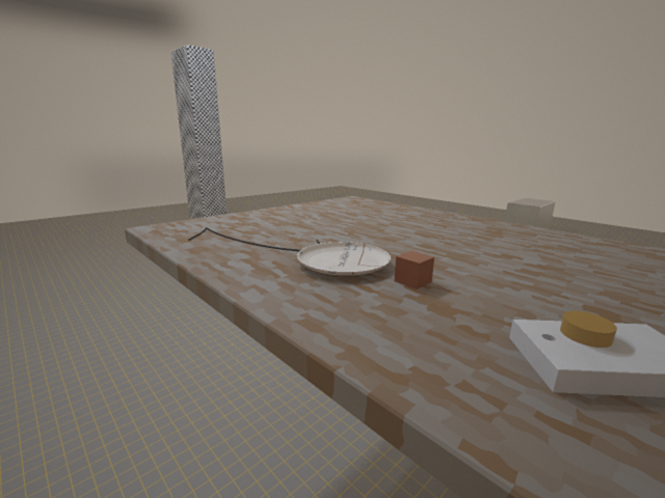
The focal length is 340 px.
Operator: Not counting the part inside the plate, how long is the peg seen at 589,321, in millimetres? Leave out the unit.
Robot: 13
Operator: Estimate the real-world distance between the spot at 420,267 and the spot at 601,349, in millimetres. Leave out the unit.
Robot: 185
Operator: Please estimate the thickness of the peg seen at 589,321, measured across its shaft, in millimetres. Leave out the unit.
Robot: 36
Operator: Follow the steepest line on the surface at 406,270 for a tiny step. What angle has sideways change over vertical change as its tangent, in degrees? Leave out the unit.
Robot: 0
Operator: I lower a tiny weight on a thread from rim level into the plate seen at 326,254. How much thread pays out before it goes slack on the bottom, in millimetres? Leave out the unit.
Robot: 10
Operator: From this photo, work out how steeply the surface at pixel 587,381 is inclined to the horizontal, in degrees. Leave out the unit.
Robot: 90
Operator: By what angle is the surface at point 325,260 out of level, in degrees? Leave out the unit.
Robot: 0
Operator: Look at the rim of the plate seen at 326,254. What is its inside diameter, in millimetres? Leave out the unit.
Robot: 130
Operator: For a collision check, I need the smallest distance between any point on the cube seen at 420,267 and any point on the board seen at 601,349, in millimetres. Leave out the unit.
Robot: 121
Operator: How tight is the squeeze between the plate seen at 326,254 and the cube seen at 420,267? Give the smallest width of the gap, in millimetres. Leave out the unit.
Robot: 22
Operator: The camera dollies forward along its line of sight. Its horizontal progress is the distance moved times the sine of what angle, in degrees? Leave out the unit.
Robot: 72
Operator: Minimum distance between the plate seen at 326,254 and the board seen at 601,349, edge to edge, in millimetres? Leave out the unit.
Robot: 175
